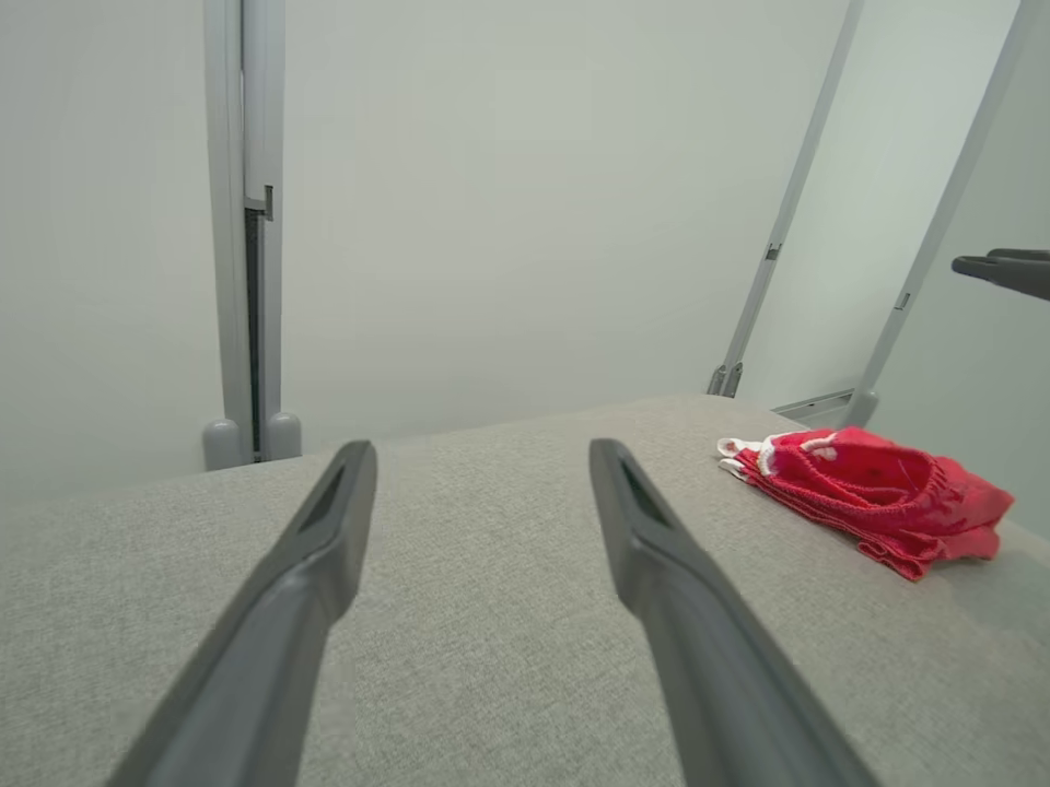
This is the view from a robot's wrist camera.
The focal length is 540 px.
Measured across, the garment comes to 7 centimeters.
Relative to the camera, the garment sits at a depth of 35 centimeters.
